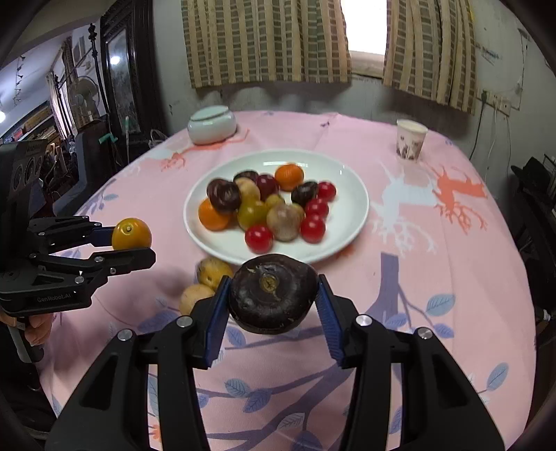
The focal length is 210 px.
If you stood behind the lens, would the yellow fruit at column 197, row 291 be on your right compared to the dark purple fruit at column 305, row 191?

no

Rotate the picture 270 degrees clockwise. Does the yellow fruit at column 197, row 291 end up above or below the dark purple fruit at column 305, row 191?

below

